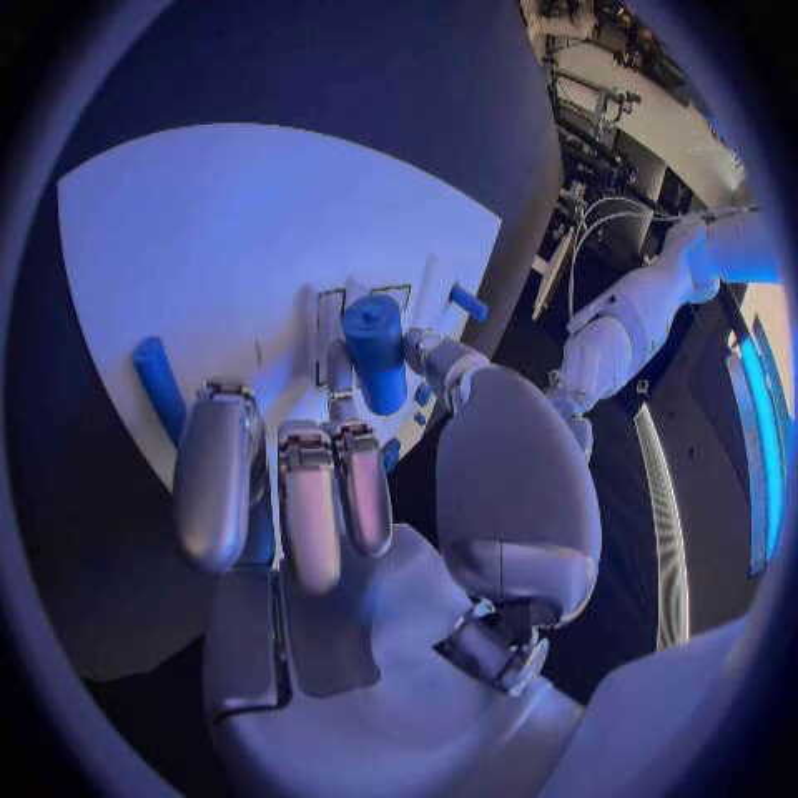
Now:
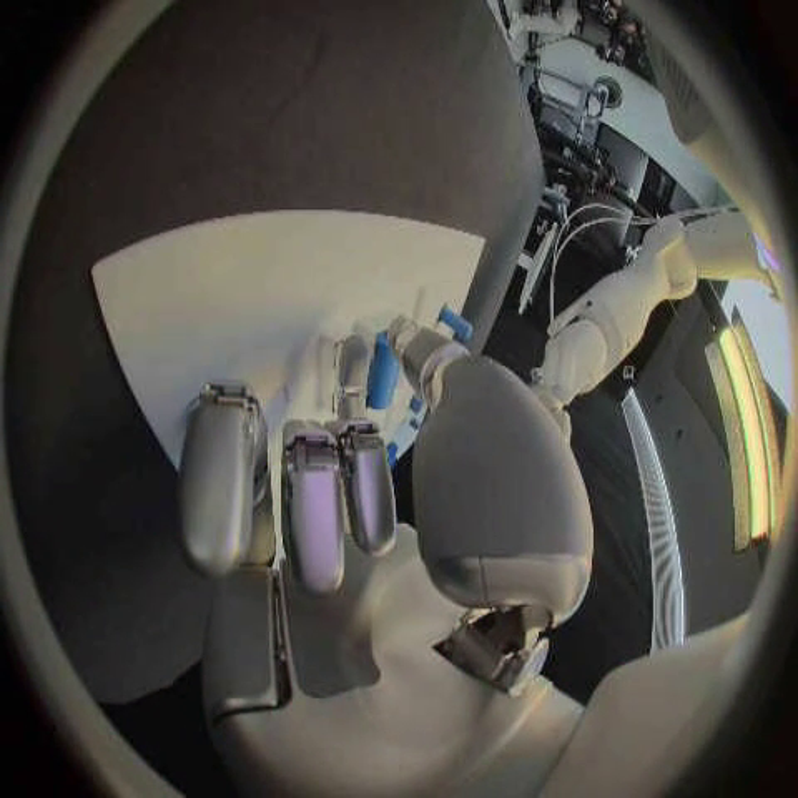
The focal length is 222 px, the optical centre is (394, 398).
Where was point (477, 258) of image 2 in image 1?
[494, 238]
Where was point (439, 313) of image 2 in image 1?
[451, 290]
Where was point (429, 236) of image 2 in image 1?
[441, 198]
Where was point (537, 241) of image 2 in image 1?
[553, 247]
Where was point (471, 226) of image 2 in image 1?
[487, 201]
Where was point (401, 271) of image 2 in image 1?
[409, 230]
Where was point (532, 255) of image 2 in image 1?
[547, 259]
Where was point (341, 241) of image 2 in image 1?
[338, 176]
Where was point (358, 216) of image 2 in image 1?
[358, 152]
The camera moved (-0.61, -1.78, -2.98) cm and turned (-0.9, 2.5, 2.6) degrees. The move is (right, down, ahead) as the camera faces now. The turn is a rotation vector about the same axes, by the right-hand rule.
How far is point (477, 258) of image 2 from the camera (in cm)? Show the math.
Match in image 1: (494, 238)
Lens distortion: too large to triangulate
Estimated depth ≈ 30.4 cm
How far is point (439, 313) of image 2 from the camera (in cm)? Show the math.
Match in image 1: (451, 290)
Lens distortion: too large to triangulate
Estimated depth ≈ 27.0 cm
